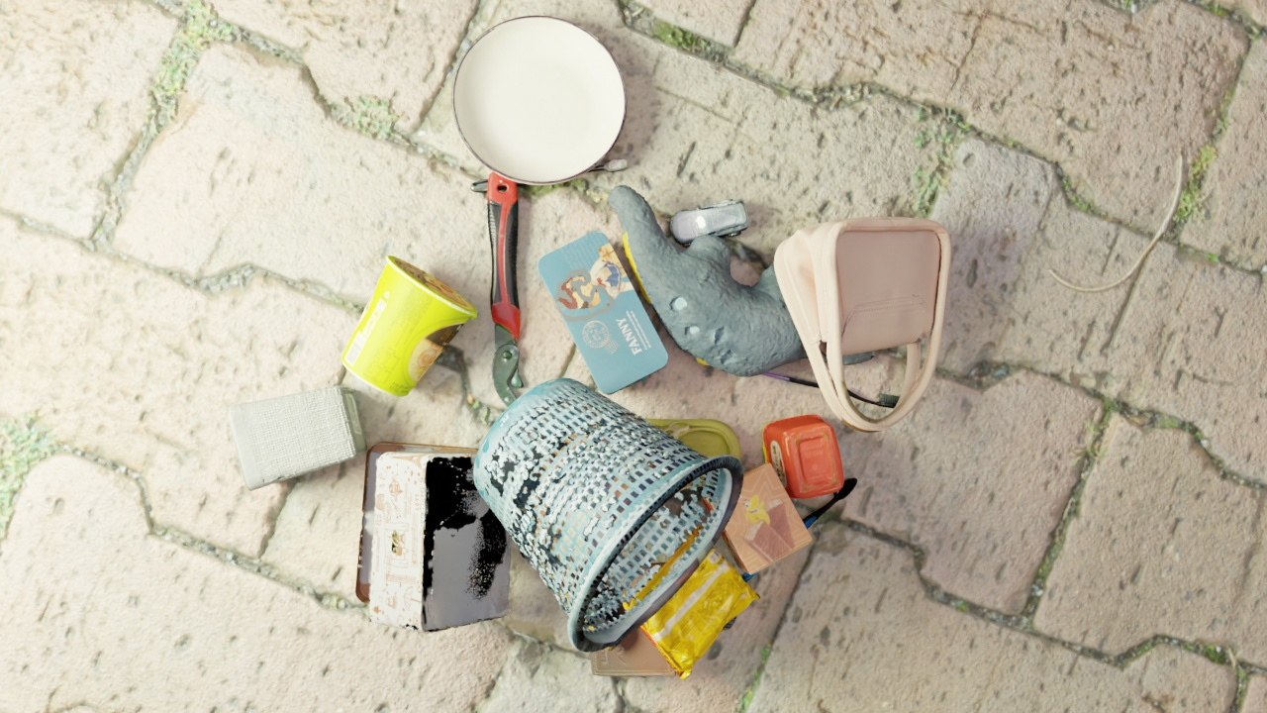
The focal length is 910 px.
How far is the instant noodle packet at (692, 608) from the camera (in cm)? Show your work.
Opposite edges: (741, 574), (663, 658)
True size across the view: about 12.3 cm
Size in the image = sqrt((741 - 663)^2 + (658 - 574)^2) = 115 px
Distance from the camera = focal length * true size / size in the image = 910 * 12.3 / 115 = 97.3 cm
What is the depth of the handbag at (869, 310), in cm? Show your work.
Opposite edges: (862, 218), (862, 431)
True size across the view: about 23.2 cm
Size in the image = 431 - 218 = 213 px
Distance from the camera = focal length * true size / size in the image = 910 * 23.2 / 213 = 99.1 cm
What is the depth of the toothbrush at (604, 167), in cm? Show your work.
Opposite edges: (469, 188), (628, 163)
True size across the view: about 18.1 cm
Size in the image = sqrt((628 - 469)^2 + (188 - 163)^2) = 161 px
Distance from the camera = focal length * true size / size in the image = 910 * 18.1 / 161 = 102.3 cm
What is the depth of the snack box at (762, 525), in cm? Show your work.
Opposite edges: (744, 474), (789, 556)
True size across the view: about 10.2 cm
Size in the image = sqrt((789 - 744)^2 + (556 - 474)^2) = 94 px
Distance from the camera = focal length * true size / size in the image = 910 * 10.2 / 94 = 98.7 cm
